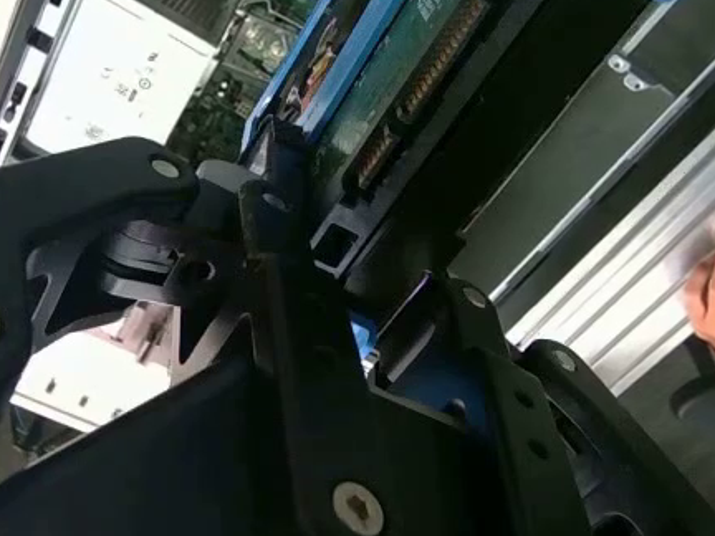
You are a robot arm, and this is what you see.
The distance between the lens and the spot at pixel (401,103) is 123 millimeters.
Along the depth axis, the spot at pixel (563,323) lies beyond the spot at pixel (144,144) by 581 millimeters.
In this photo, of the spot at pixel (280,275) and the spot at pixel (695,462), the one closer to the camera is the spot at pixel (280,275).
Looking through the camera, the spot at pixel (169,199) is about 102 millimeters away.
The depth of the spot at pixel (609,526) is 103 millimeters.
